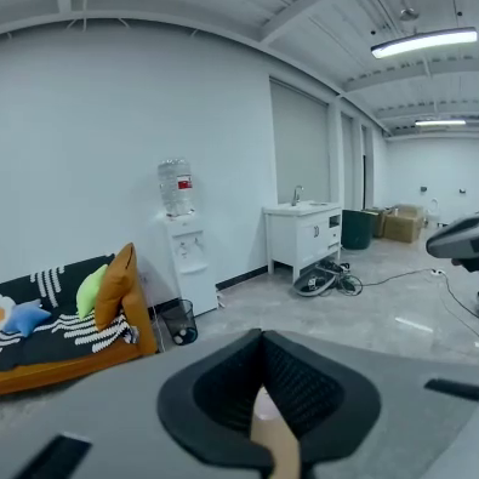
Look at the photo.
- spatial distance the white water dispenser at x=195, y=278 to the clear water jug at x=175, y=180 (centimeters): 80.2
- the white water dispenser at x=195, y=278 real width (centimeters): 28.3
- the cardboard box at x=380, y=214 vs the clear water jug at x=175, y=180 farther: cardboard box
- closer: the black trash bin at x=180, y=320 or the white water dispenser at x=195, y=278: black trash bin
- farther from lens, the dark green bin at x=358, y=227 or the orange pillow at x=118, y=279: dark green bin
